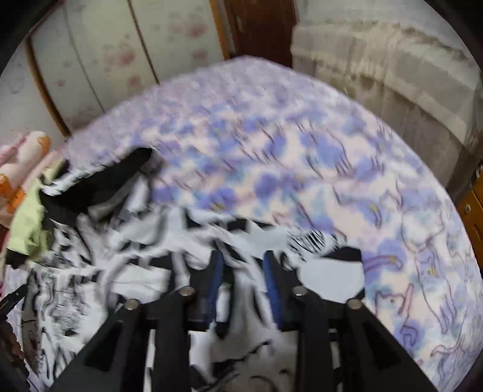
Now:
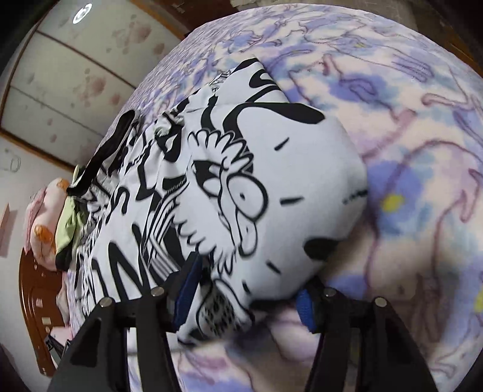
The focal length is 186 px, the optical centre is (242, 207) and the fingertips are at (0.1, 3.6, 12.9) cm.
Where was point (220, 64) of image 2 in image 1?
[307, 197]
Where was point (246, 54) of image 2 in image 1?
[345, 219]
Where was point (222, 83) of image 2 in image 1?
[312, 259]
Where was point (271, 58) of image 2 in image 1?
[370, 253]
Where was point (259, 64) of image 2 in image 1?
[362, 266]
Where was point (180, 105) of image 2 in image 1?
[233, 223]
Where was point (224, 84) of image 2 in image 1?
[314, 264]
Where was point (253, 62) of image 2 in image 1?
[358, 260]
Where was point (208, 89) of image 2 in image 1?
[284, 240]
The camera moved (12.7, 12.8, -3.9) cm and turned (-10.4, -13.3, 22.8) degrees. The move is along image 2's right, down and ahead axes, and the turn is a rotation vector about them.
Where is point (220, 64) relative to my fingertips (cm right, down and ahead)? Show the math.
Match in image 1: (307, 197)
Lens distortion: noticeable, but triangulation still works here
With the camera's turn undone = (307, 197) rotated by (10.4, 13.3, -22.8) degrees = (346, 122)
Parallax in x = 346 - 220 = 126 px
Pixels from centre = 346 - 242 = 104 px
Depth = (focal length * move right - pixels from centre * move ahead) / parallax = (186 * 12.7 - 104 * (-3.9)) / 126 = (2362.2 - (-405.6)) / 126 = 2767.8 / 126 = 22.0 cm
Right of the camera: about -3.3 cm
Down from the camera: about -22.1 cm
From the fingertips = (right, down, depth) - fingertips = (-3.3, -22.1, 22.0) - (0.1, 3.6, 12.9) = (-3.4, -25.7, 9.1) cm
Would closing now pinch that exact spot? no
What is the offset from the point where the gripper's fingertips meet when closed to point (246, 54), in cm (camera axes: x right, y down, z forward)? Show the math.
Match in image 1: (345, 219)
Lens distortion: too large to triangulate
Depth: about 18.5 cm
Right of the camera: about 0.5 cm
Down from the camera: about -20.5 cm
From the fingertips = (right, down, depth) - fingertips = (0.5, -20.5, 18.5) - (0.1, 3.6, 12.9) = (0.4, -24.1, 5.6) cm
Would closing now pinch that exact spot? no
